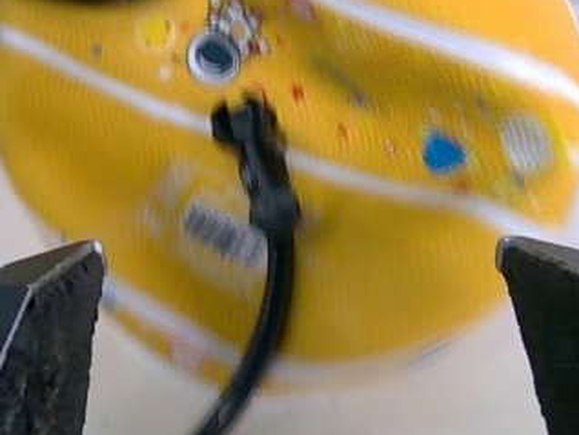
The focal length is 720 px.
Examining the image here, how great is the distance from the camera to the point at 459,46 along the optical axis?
0.17 m

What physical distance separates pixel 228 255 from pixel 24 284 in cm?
13.8

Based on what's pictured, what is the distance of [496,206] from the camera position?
180 millimetres

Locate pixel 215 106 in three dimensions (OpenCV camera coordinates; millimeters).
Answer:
(-22, -33, 214)

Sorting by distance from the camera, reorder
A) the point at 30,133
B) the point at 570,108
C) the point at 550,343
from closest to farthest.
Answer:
the point at 550,343 < the point at 570,108 < the point at 30,133

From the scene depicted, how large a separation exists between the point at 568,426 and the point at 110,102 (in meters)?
0.17

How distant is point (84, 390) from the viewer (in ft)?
0.31

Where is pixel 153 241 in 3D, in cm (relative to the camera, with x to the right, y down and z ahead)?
(-4.1, 0.7, 21.3)

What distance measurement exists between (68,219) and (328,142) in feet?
0.27

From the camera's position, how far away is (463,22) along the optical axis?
175mm

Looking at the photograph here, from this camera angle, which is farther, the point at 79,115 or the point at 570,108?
the point at 79,115

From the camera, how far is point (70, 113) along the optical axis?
0.710 feet

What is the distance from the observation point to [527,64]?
0.17m

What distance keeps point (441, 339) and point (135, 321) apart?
0.283 feet

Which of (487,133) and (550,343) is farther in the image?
(487,133)

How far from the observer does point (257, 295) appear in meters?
0.21

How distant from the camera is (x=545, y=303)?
3.74 inches

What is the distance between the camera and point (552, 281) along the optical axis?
92 mm

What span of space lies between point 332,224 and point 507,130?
0.175ft

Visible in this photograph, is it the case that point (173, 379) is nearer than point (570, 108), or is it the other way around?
point (570, 108)

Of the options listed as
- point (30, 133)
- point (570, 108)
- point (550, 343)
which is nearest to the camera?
point (550, 343)

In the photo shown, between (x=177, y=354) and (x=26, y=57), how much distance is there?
10.2 cm

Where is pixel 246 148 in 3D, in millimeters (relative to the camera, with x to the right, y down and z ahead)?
(-13, -20, 205)
